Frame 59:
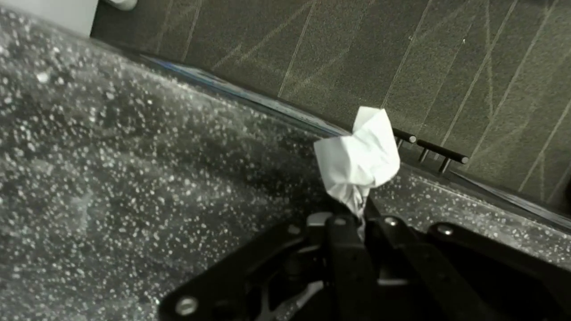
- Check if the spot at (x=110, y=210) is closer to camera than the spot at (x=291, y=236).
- no
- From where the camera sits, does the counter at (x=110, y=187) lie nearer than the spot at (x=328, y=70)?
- yes
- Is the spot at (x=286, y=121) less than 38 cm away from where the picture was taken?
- yes
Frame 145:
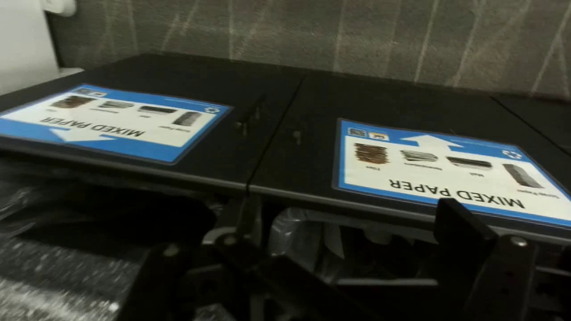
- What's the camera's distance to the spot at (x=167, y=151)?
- around 40.6 cm
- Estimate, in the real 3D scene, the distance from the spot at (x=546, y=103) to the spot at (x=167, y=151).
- around 88.8 cm
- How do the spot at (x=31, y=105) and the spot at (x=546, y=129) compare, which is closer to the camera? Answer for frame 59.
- the spot at (x=31, y=105)
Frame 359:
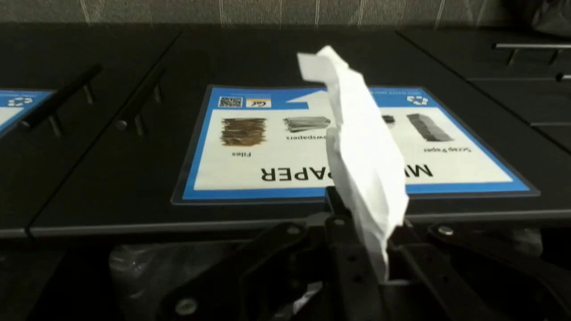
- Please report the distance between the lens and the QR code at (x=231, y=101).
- around 40.0 cm
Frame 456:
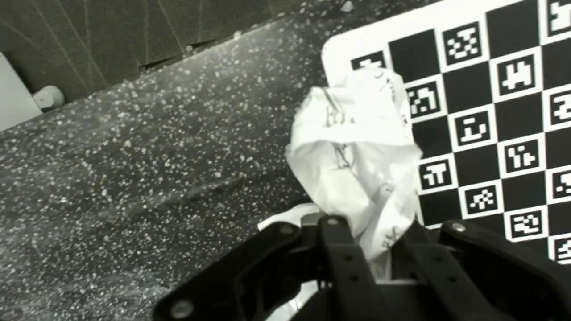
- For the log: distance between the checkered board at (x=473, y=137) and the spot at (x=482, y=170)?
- around 1.9 cm
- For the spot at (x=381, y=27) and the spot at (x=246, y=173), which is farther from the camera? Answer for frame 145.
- the spot at (x=381, y=27)
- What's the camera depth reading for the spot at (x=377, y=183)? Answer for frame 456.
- around 12.5 cm
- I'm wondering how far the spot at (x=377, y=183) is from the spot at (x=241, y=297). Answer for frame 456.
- around 6.5 cm
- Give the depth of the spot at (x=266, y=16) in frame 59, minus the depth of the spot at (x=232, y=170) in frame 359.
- 69.4 cm
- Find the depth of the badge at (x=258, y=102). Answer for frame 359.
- around 39.7 cm
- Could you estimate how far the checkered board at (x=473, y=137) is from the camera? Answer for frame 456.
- around 15.9 cm
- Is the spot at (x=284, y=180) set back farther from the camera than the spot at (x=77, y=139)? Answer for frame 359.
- no
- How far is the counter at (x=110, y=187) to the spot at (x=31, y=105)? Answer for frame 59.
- around 5.4 cm
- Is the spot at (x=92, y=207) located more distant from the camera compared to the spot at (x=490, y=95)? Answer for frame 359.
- no
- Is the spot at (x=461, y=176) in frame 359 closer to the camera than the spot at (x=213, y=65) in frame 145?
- yes
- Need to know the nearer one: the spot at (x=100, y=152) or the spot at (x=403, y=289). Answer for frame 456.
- the spot at (x=403, y=289)
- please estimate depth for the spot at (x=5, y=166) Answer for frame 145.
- around 40.2 cm
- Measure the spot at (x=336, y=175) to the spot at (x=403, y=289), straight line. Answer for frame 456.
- around 5.1 cm
